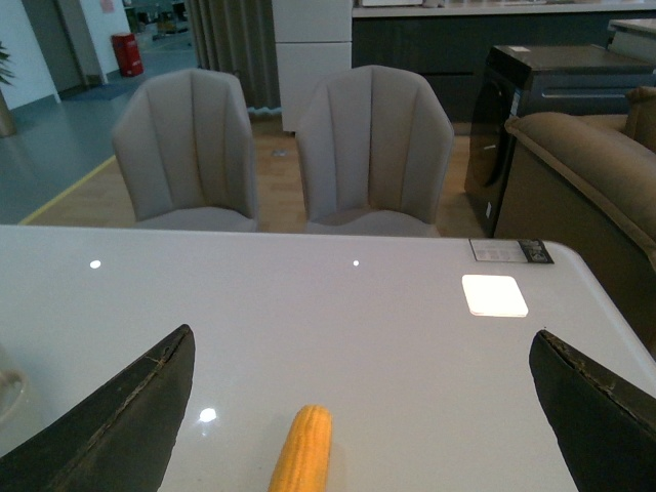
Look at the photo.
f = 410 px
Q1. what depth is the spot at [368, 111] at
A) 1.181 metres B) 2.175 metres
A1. A) 1.181 metres

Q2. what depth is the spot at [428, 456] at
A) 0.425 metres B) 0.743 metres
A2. A) 0.425 metres

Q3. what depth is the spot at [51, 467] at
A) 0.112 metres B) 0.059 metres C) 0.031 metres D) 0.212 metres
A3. B) 0.059 metres

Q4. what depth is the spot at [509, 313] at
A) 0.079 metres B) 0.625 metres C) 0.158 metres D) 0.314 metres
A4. B) 0.625 metres

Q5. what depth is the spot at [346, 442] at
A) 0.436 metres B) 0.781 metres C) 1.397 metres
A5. A) 0.436 metres

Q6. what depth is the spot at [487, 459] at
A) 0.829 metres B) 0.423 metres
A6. B) 0.423 metres

